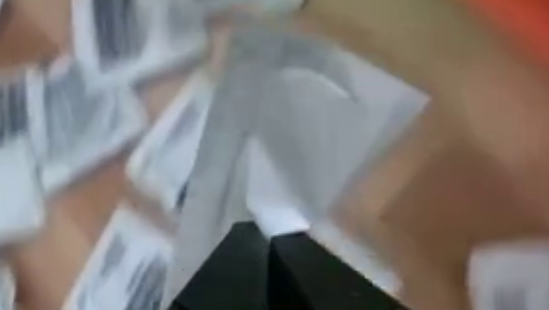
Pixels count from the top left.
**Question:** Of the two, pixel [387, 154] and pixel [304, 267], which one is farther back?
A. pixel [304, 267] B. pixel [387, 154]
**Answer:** B.

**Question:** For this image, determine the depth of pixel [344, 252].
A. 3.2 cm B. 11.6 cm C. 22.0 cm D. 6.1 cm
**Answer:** C.

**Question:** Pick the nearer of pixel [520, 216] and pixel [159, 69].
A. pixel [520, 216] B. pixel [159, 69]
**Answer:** A.

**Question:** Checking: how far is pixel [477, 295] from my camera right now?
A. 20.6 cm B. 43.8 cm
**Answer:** A.

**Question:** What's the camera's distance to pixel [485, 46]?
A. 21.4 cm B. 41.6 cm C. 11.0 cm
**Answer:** A.

